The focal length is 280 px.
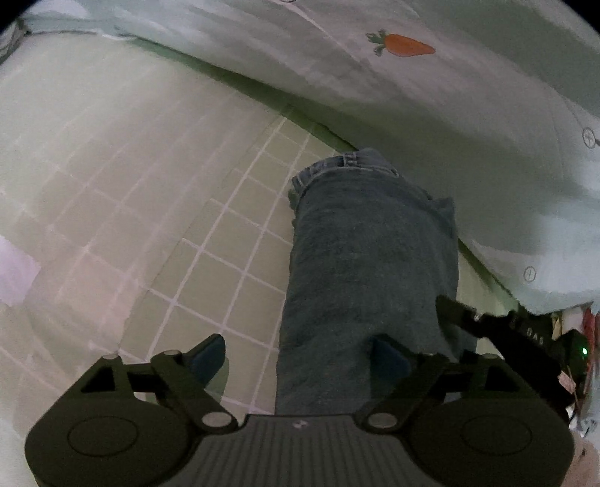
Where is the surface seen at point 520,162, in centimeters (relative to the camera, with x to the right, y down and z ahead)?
(30.0, -14.2, 26.3)

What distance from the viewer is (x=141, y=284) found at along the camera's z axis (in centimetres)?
17.5

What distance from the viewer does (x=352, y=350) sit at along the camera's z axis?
0.135 metres

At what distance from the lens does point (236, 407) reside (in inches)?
6.79

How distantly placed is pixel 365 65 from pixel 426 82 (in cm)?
7.0

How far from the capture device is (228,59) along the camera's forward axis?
25.9 cm

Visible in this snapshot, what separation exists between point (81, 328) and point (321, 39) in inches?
13.34

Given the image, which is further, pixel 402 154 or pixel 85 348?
pixel 402 154

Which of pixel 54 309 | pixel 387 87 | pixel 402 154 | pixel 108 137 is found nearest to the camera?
pixel 54 309

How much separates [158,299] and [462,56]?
368 millimetres

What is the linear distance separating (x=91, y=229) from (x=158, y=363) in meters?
0.145

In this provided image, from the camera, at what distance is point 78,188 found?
17.2 centimetres

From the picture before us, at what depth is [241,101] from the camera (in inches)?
12.24

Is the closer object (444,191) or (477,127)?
(477,127)

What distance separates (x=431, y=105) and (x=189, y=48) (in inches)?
11.69

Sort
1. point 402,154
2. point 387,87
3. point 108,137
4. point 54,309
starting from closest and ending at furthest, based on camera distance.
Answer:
point 54,309 → point 108,137 → point 387,87 → point 402,154

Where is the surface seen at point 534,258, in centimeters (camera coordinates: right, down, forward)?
(44.7, -2.0, 38.3)

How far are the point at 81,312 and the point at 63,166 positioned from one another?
0.438 feet

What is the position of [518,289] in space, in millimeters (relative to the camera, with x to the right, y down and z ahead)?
(479, 43, 462)

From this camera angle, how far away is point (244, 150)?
27.7 cm

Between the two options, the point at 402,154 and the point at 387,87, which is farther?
the point at 402,154

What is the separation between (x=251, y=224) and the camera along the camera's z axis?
24.1 centimetres

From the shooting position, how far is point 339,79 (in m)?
0.258
